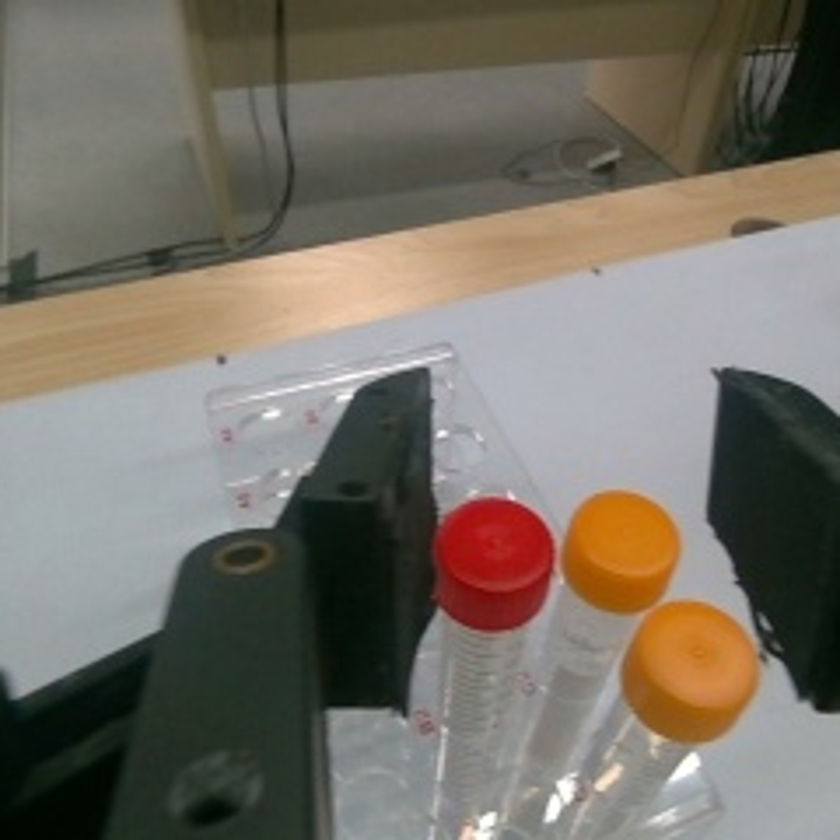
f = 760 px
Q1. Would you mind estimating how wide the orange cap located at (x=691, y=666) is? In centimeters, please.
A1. 2.0 cm

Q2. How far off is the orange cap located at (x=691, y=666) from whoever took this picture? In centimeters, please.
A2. 12.0 cm

